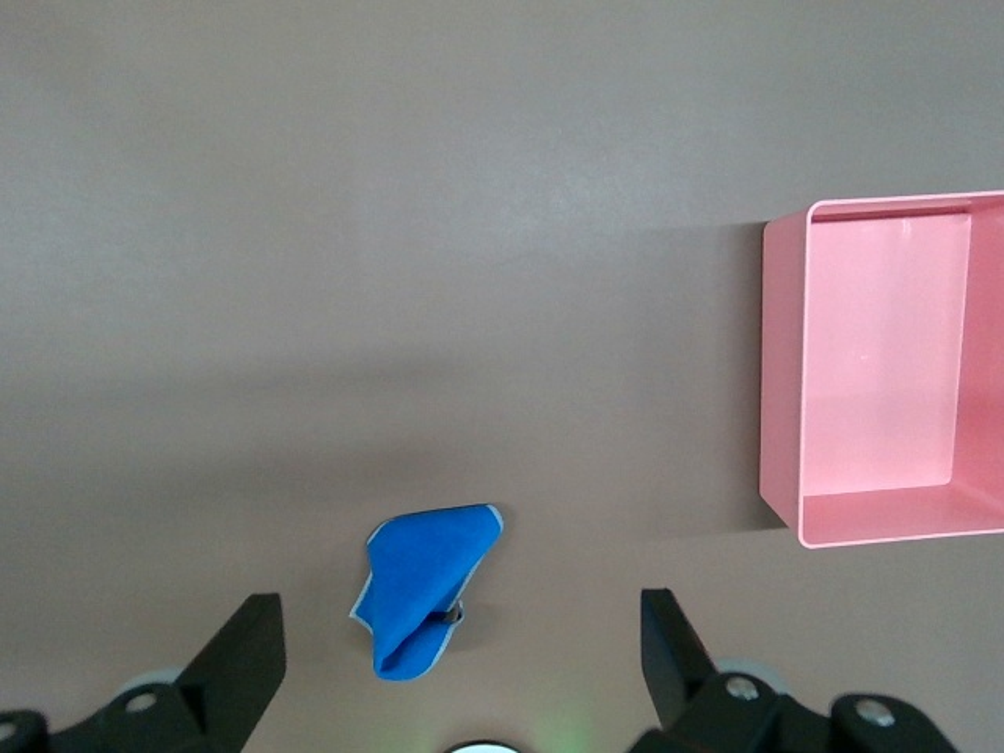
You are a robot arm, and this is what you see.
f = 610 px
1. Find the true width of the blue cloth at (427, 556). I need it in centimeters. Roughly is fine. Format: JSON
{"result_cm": 11}
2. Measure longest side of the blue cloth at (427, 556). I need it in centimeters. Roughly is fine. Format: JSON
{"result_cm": 17}
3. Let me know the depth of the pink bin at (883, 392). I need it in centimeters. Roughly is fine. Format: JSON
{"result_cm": 66}
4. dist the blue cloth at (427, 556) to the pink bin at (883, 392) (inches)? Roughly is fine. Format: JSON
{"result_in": 20}
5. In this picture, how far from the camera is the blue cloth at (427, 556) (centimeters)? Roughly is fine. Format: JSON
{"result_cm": 62}
